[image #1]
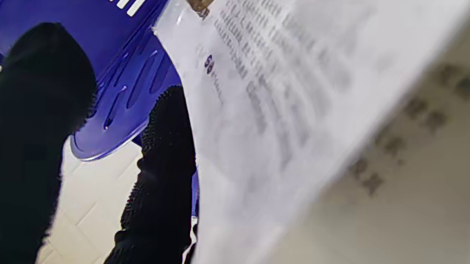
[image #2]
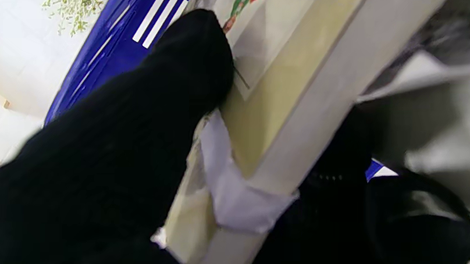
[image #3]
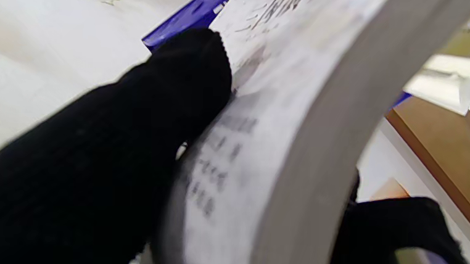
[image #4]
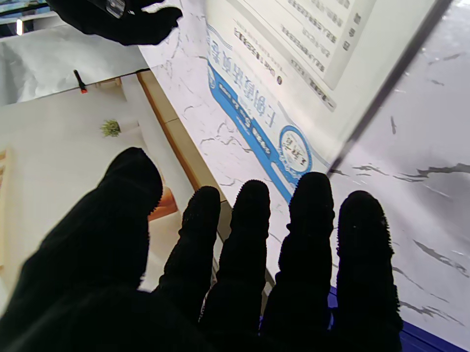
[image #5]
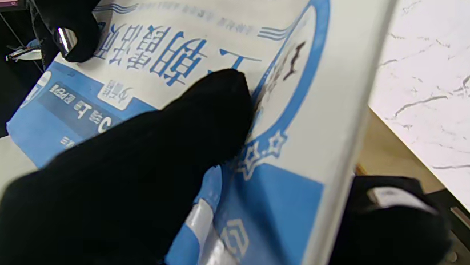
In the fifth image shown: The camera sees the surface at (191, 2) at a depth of 0.149 m.
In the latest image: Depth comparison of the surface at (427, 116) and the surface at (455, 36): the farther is the surface at (427, 116).
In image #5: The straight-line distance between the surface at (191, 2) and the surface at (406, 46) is 0.339 m.
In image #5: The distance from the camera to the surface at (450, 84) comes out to 0.330 m.
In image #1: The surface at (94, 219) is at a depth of 0.630 m.
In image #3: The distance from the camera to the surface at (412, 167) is 0.614 m.
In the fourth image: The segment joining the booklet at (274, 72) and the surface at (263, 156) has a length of 0.094 m.
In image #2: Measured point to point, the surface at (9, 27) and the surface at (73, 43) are 0.174 m apart.
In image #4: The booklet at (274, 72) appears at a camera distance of 0.210 m.
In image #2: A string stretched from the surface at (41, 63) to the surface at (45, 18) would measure 0.091 m.
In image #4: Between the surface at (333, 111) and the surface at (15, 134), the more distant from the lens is the surface at (15, 134).
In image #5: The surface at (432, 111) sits 0.374 m from the camera.
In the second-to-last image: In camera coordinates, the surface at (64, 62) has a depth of 2.123 m.
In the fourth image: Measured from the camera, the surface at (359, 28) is 0.129 m away.
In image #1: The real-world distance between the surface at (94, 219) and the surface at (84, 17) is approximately 0.467 m.
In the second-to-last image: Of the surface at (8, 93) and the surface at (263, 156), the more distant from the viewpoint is the surface at (8, 93).
